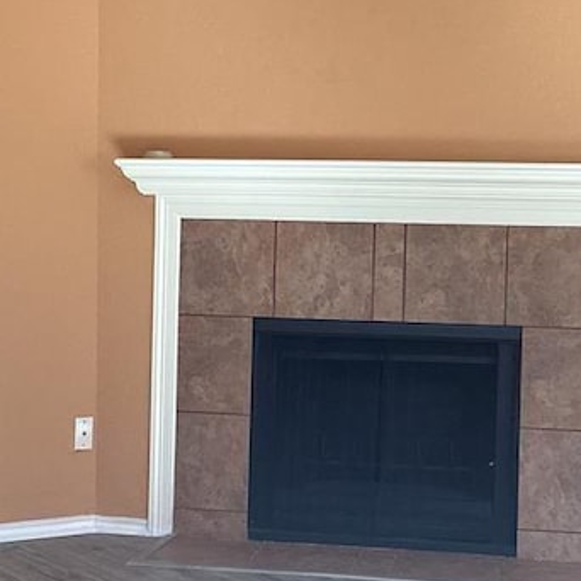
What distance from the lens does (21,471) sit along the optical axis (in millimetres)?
4072

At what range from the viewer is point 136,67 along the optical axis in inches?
163

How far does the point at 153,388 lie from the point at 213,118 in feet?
3.05

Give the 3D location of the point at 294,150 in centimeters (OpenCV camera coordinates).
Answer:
(1, -46, 404)

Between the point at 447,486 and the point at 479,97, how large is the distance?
1.27 meters

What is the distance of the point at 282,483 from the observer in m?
4.10

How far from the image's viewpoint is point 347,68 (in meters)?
4.02

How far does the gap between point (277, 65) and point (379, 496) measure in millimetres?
1468

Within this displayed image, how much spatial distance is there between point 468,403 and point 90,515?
1.34 metres

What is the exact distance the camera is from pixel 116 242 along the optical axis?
4.16 meters

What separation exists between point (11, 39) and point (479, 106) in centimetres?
154

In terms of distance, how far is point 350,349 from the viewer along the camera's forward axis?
4.06 m

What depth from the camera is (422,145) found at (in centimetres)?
398

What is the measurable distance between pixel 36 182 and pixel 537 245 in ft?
5.43

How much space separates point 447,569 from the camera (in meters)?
3.80

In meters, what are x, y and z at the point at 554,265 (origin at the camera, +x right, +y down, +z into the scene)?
(0.84, -0.08, 3.91)

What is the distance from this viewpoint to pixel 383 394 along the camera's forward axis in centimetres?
406

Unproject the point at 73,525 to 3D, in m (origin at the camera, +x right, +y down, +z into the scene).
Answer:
(-0.74, 0.80, 4.16)
